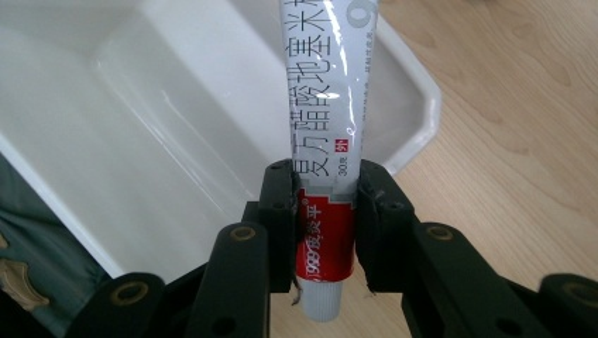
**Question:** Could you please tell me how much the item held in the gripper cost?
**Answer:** Sorry, the photo can't show its price.

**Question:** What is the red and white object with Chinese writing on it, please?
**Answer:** A tube of ointment.

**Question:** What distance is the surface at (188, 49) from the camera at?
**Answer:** 10.4 in

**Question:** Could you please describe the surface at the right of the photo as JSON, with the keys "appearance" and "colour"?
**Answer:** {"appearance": "wood grain", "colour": "light brown"}

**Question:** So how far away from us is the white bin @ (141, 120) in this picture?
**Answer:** 10.8 in

